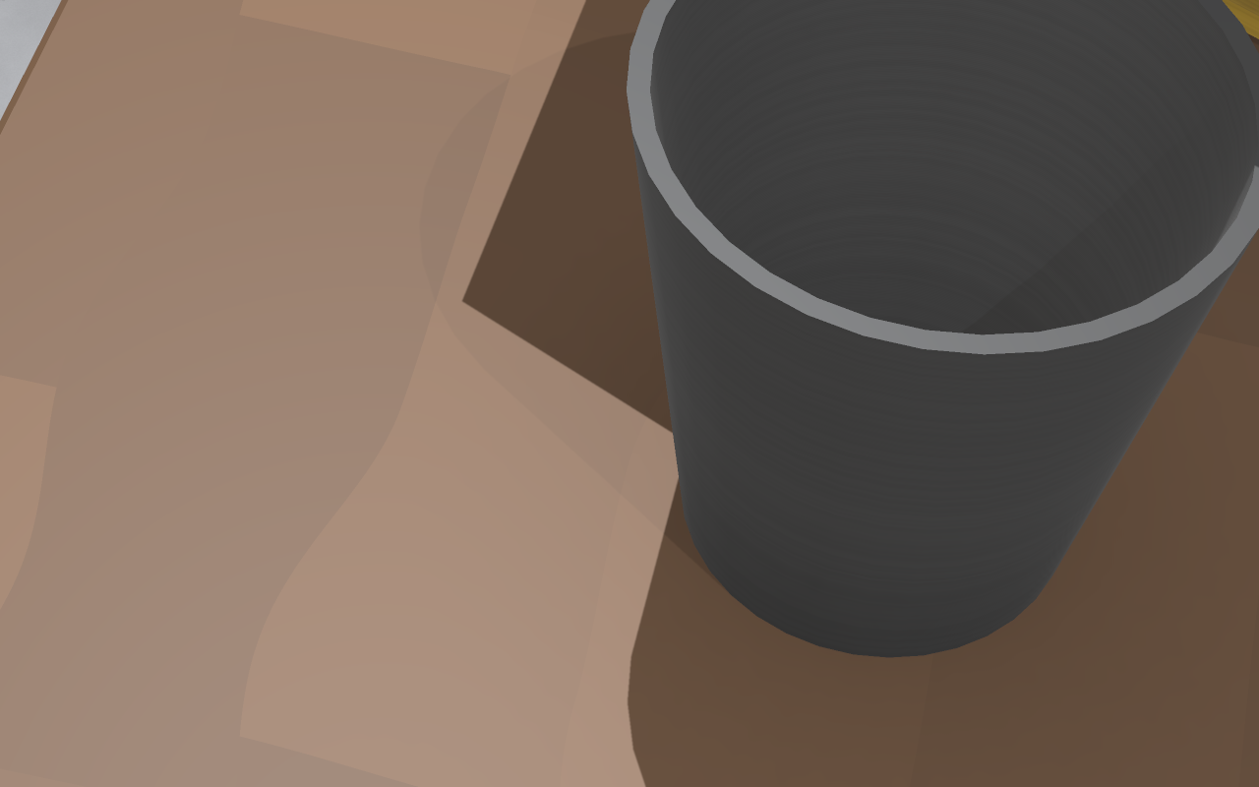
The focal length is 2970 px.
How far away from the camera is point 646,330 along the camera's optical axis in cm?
46.5

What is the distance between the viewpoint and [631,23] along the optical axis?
0.51 meters

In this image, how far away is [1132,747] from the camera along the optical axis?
42.2cm

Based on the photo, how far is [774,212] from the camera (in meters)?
0.43

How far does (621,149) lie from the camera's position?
488 mm

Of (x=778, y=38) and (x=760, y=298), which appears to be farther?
(x=778, y=38)

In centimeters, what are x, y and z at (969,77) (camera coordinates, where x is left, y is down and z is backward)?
(-4.8, -4.5, -42.4)

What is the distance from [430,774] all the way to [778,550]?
5.8 centimetres

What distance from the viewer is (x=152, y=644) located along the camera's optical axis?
42.4cm

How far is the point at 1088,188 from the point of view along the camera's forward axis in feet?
1.39

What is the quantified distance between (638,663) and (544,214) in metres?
0.09

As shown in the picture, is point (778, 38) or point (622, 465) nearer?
point (778, 38)

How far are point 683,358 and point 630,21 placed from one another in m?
0.13

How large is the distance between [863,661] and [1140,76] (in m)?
0.09

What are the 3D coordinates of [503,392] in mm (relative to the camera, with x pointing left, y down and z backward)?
(19, 0, -456)

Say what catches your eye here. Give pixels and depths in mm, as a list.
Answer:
- cup [929, 227]: 444 mm

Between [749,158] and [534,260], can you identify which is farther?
[534,260]

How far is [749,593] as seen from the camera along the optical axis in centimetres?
42.9
